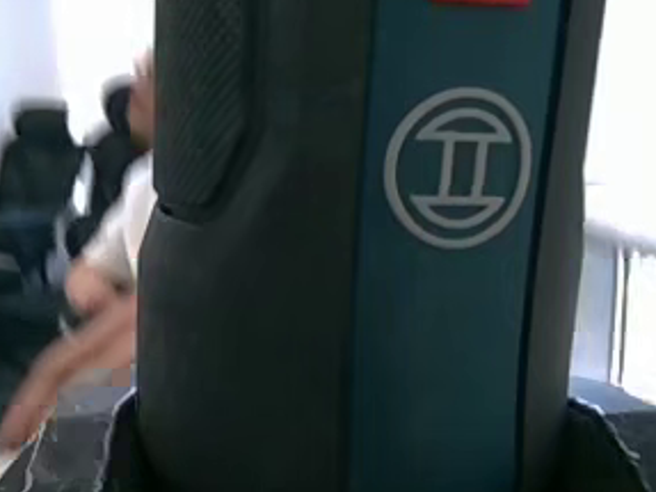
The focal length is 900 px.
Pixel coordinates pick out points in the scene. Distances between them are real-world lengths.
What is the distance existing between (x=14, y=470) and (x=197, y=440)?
1.5cm

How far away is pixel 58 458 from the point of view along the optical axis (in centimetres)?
7.0

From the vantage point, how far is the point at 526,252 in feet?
0.22

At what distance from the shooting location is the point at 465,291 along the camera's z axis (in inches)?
2.60

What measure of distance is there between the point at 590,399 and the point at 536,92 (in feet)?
0.10

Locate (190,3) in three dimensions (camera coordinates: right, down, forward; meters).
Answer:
(-0.010, -0.017, 0.065)

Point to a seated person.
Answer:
(108, 262)

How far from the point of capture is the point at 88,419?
0.246 ft

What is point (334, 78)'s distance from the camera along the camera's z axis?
0.06 meters

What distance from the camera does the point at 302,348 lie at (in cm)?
6.6

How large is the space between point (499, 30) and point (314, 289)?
2.2 cm

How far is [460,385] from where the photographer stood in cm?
6.8

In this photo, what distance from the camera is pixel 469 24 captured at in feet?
0.20

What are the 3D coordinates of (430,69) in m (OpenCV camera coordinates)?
(0.007, -0.012, 0.062)
